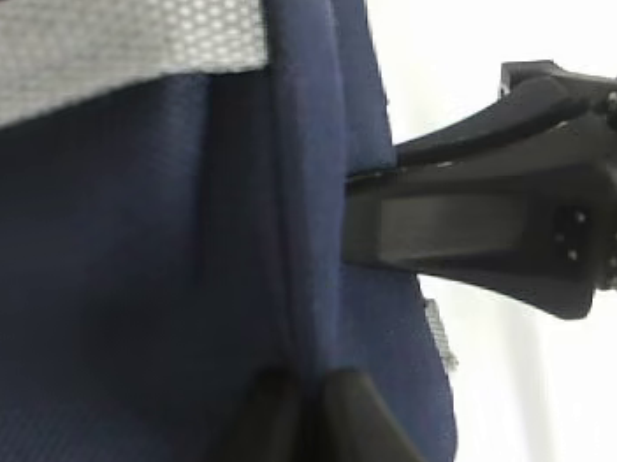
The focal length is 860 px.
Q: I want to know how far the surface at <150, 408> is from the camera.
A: 12.8 centimeters
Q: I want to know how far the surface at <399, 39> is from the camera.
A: 48.8 centimeters
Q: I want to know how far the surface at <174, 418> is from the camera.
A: 12.8 centimeters
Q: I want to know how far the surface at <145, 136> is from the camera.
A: 11.9 centimeters
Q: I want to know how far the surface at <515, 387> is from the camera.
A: 54.8 centimeters
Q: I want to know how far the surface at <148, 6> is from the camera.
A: 10.9 centimeters
